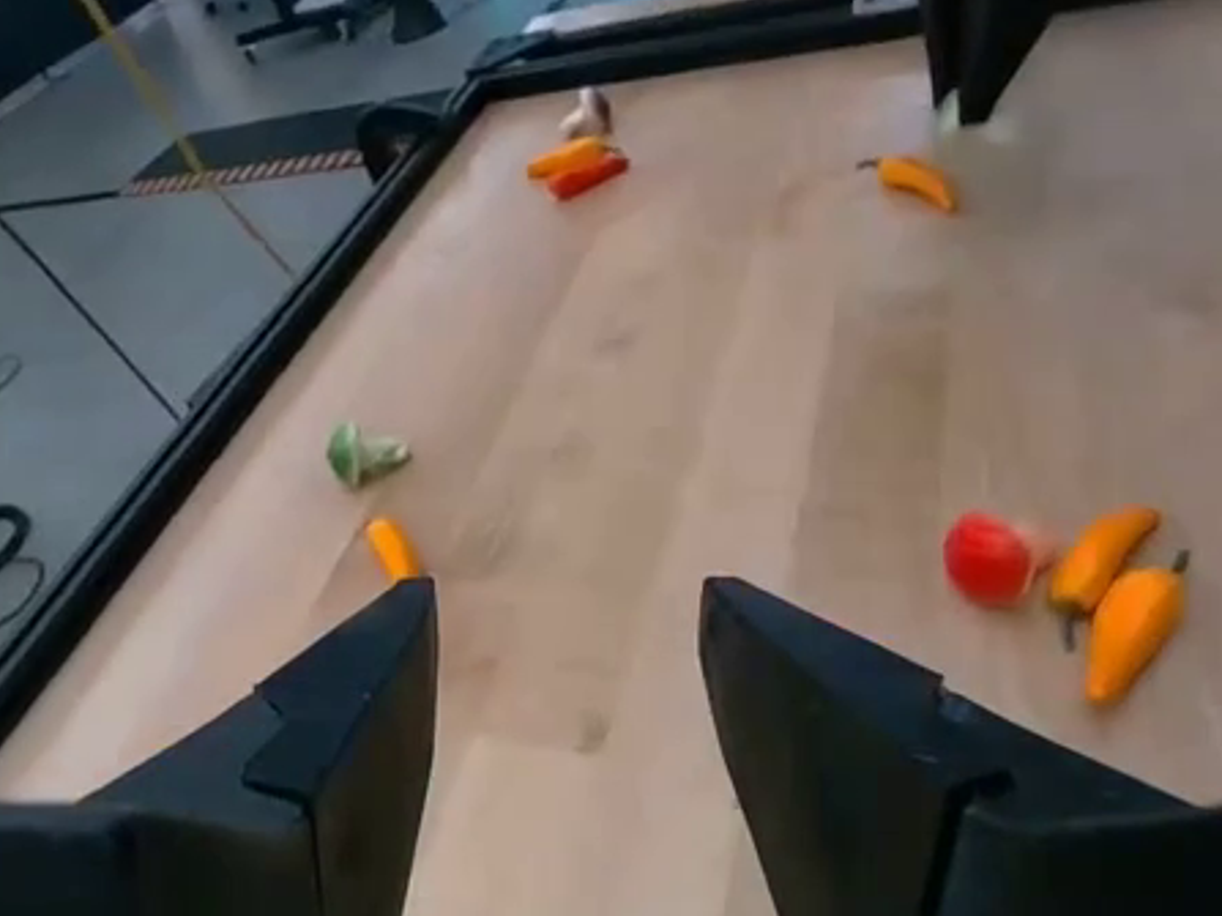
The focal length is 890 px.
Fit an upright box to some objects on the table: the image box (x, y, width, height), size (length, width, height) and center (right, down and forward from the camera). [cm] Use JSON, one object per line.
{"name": "red tomato", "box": [943, 511, 96, 96], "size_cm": [2.5, 1.9, 2.6], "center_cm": [11.8, 3.5, 29.7]}

